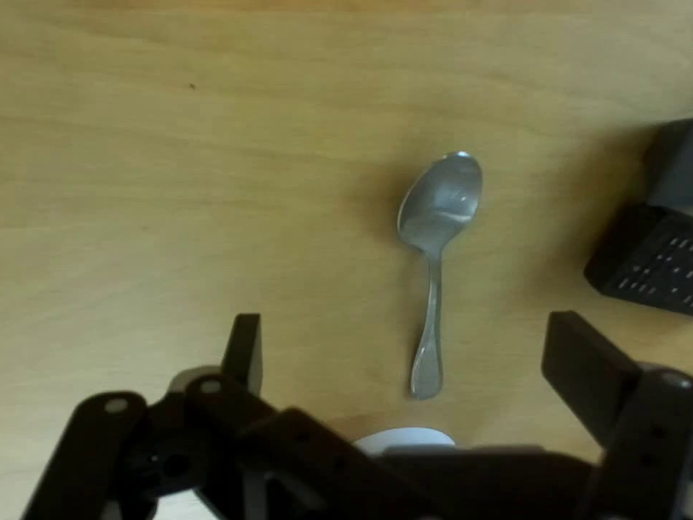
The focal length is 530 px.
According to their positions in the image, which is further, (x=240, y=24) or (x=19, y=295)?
(x=19, y=295)

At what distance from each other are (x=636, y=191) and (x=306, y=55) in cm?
20.3

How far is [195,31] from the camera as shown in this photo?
196mm

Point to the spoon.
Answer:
[439, 206]

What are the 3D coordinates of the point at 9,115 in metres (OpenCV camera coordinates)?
(-0.128, -0.055, 0.193)

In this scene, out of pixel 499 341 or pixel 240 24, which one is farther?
pixel 499 341

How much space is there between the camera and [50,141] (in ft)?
0.665

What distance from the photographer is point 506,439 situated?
0.432m

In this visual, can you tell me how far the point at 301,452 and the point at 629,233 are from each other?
26.7cm

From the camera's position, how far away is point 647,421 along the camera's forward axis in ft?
0.322

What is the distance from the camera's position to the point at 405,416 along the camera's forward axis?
0.381 metres

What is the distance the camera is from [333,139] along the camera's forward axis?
0.779 feet

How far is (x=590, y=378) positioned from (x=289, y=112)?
15.2cm

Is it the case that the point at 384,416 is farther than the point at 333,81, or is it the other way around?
the point at 384,416

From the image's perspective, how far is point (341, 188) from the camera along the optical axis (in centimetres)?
25.4

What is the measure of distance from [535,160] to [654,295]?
0.376ft

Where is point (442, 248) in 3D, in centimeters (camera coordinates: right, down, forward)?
(5.0, -0.6, 28.5)

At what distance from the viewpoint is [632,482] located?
80mm
